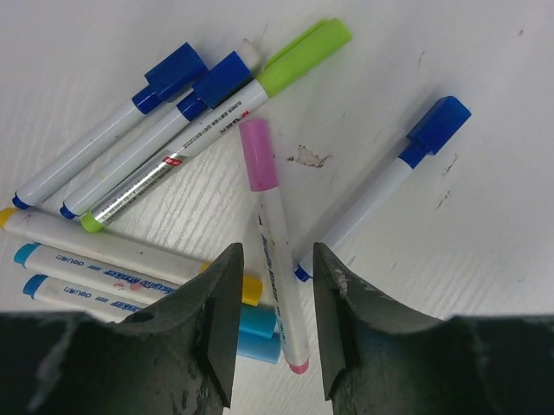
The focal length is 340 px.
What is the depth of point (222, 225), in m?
0.158
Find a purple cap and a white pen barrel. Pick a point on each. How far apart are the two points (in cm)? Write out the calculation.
Purple cap: pixel (254, 130), depth ≈ 14.3 cm
White pen barrel: pixel (125, 117), depth ≈ 14.1 cm
Difference across the image ≈ 5.4 cm
Depth difference = 14.3 − 14.1 = 0.2 cm
Total distance = √(difference across the image² + depth difference²) = √(5.4² + 0.2²) = 5.4 cm
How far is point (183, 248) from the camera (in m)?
0.159
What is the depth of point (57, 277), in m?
0.151
